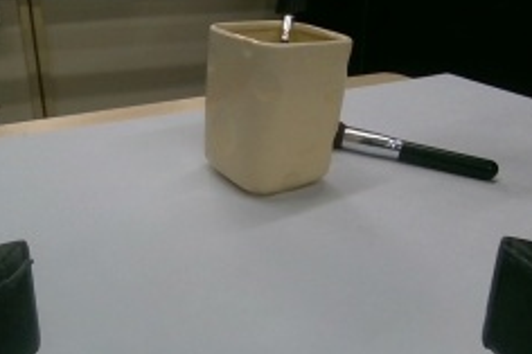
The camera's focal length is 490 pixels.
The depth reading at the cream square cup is 31 centimetres.
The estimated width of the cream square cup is 10 centimetres.
